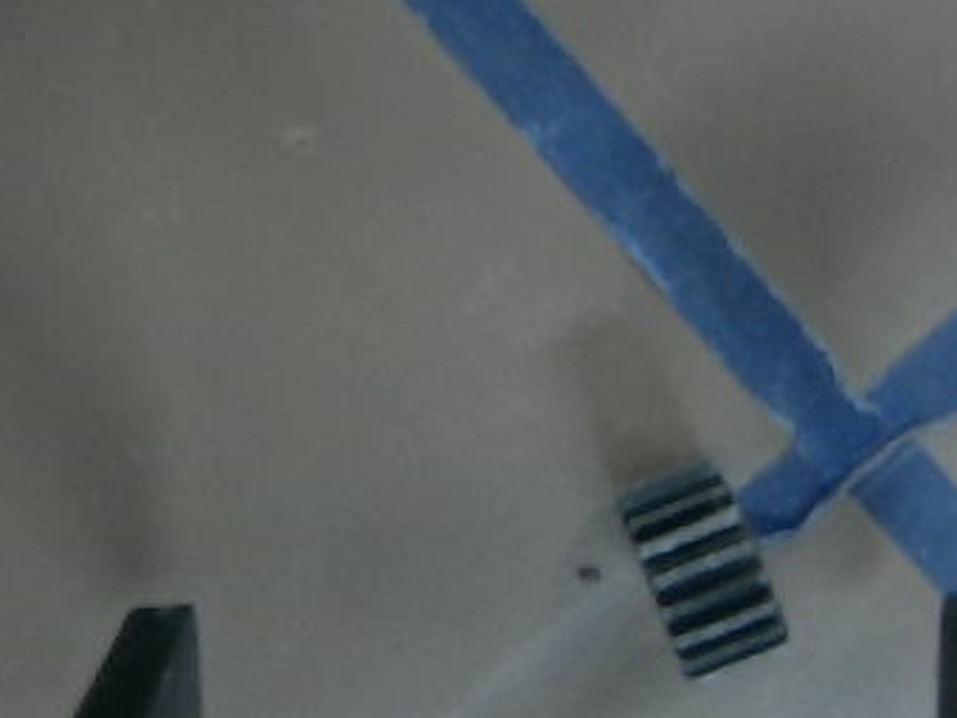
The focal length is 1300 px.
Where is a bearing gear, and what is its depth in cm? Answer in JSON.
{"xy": [702, 575], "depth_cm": 15.1}
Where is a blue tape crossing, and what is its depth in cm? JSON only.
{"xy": [851, 440], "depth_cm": 15.5}
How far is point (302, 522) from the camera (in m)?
0.155
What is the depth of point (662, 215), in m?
0.150
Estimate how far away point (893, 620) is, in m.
0.159
